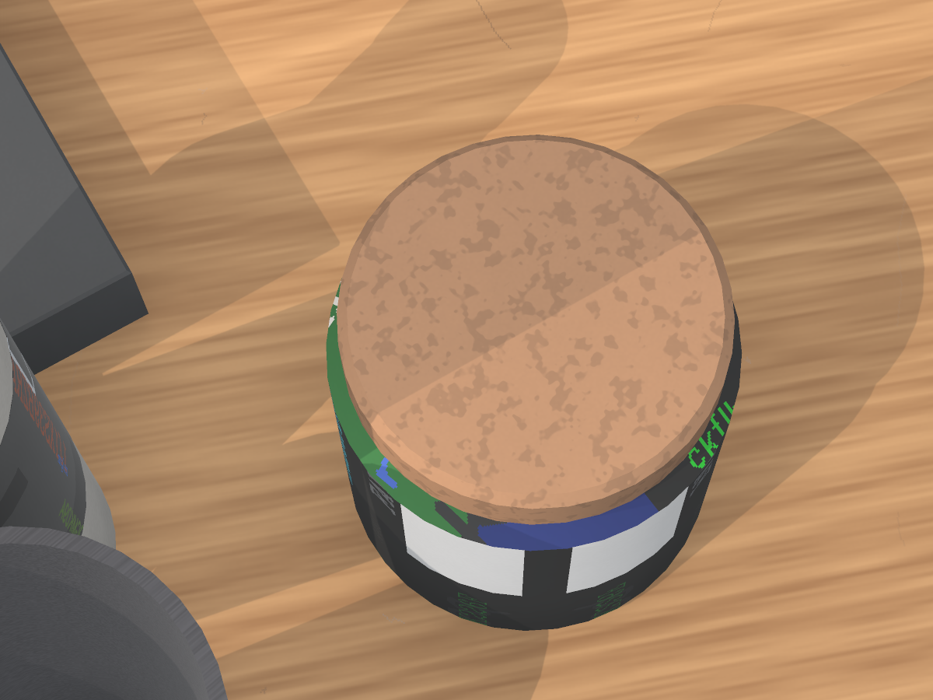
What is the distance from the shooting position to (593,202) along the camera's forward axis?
424mm

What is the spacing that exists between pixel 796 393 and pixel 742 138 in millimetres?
64

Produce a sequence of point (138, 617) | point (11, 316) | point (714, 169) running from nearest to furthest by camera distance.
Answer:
point (138, 617) → point (11, 316) → point (714, 169)

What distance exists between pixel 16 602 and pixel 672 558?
14.8 centimetres

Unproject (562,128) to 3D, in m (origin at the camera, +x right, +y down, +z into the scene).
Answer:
(0.023, -0.052, 0.534)

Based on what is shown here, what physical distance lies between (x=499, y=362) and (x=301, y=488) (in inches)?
4.16

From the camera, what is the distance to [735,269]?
0.522 metres

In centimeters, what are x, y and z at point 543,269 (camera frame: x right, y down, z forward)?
(1.4, -1.5, 42.0)

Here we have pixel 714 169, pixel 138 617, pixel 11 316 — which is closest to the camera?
pixel 138 617

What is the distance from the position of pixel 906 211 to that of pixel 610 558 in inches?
5.32

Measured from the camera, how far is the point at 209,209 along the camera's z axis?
0.528 m

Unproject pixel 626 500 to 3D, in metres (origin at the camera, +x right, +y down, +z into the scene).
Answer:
(0.029, 0.028, 0.416)

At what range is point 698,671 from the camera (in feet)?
1.613

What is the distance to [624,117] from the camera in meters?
0.535

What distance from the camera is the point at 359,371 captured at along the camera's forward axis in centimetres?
41.3

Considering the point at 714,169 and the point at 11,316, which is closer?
the point at 11,316

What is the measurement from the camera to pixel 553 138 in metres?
0.430

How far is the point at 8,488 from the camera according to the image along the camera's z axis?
403 millimetres

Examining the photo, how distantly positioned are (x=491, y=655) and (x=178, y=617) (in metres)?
0.125

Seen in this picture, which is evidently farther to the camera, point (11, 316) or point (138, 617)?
point (11, 316)

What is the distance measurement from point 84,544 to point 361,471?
0.068m

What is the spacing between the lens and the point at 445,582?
1.527ft

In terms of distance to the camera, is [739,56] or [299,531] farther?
[739,56]
